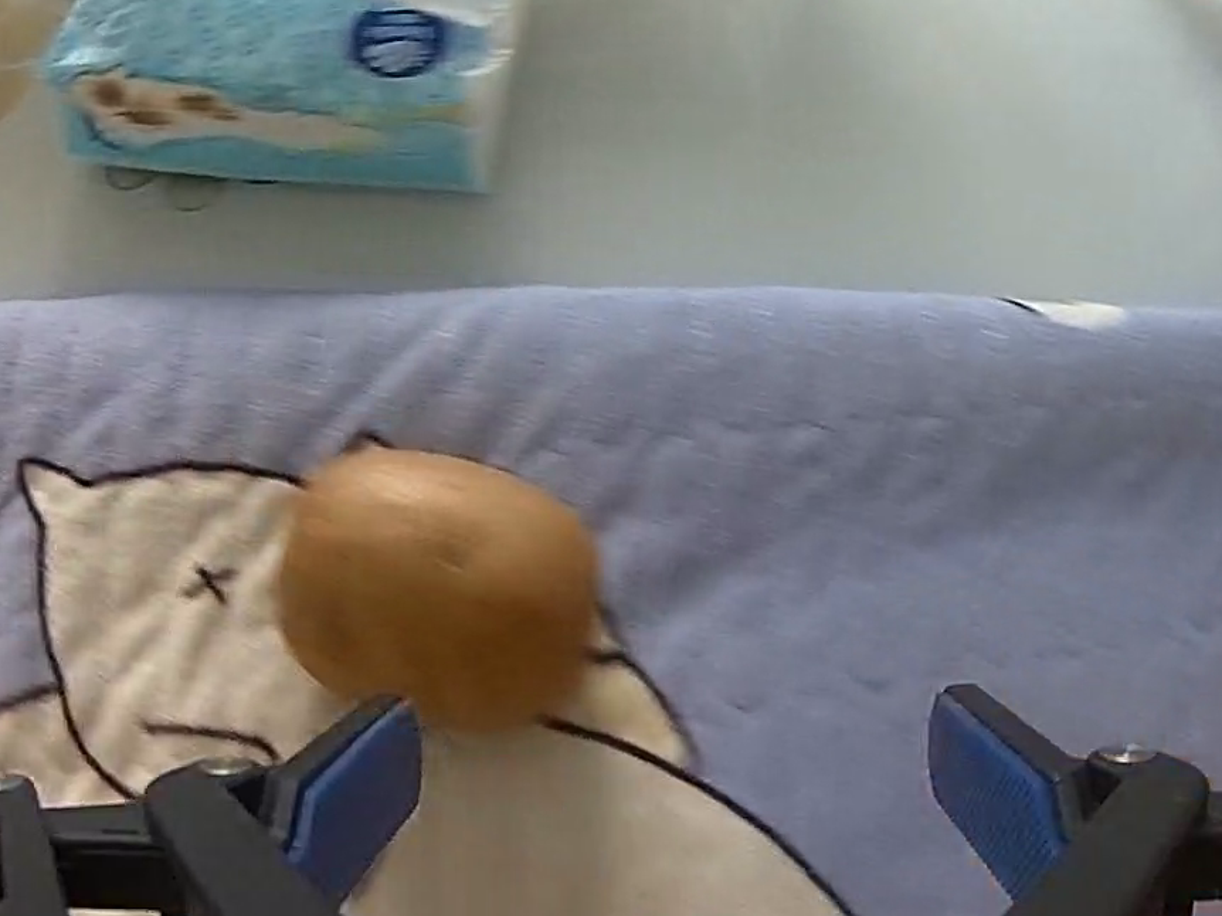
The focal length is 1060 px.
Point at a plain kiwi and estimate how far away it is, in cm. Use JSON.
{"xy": [440, 583], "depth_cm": 19.0}
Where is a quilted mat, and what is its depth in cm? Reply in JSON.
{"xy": [954, 481], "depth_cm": 25.8}
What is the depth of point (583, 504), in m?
0.243
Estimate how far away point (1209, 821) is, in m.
0.087
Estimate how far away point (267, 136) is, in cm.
27.5
